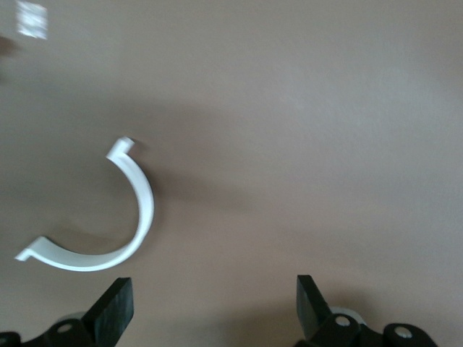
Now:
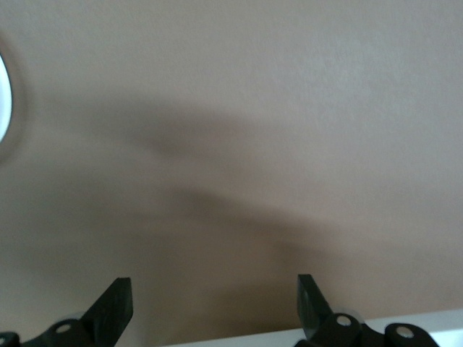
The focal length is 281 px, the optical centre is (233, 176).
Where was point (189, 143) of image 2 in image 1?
[280, 243]
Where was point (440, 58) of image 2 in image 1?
[447, 191]
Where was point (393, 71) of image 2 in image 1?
[419, 197]
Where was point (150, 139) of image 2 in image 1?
[252, 241]
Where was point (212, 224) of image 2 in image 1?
[291, 296]
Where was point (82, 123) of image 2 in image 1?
[202, 230]
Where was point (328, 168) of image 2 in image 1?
[374, 257]
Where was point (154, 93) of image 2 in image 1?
[259, 210]
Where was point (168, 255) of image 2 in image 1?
[256, 319]
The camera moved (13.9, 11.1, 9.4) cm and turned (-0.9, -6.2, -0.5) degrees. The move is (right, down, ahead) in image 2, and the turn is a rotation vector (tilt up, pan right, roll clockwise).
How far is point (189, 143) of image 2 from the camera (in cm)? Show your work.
In image 1: (280, 243)
Lens distortion: small
With the camera's turn undone = (280, 243) rotated by (0.9, 6.2, 0.5) degrees = (311, 240)
Shift in x = 311 − 189 = 122 px
Pixels from centre = 311 − 233 = 78 px
Depth = (focal length × move right − pixels from centre × move ahead) / shift = (281 × 13.9 − 78 × 9.4) / 122 = (3905.9 − 733.2) / 122 = 3172.7 / 122 = 26.0 cm
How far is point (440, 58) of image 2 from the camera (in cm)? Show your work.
In image 1: (447, 191)
Lens distortion: small
With the camera's turn undone = (447, 191) rotated by (0.9, 6.2, 0.5) degrees = (499, 190)
Shift in y = 190 − 58 = 132 px
Pixels from centre = 190 − 176 = 14 px
Depth = (focal length × move down − pixels from centre × move ahead) / shift = (281 × 11.1 − 14 × 9.4) / 132 = (3119.1 − 131.6) / 132 = 2987.5 / 132 = 22.6 cm
